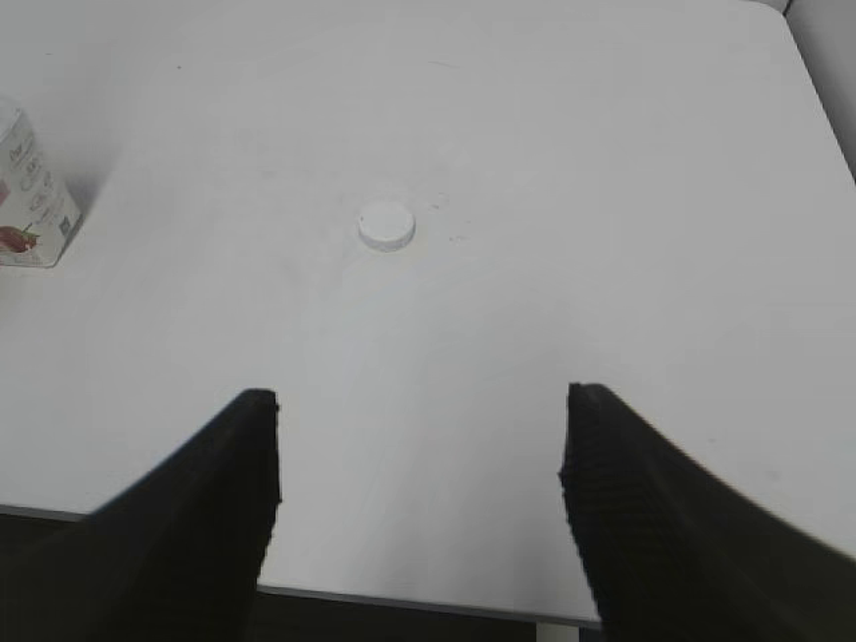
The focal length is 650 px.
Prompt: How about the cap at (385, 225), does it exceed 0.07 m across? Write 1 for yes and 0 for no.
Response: 0

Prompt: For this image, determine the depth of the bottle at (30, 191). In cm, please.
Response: 39.4 cm

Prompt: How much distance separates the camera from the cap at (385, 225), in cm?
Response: 46.2 cm

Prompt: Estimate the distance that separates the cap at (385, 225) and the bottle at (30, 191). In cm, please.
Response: 21.8 cm

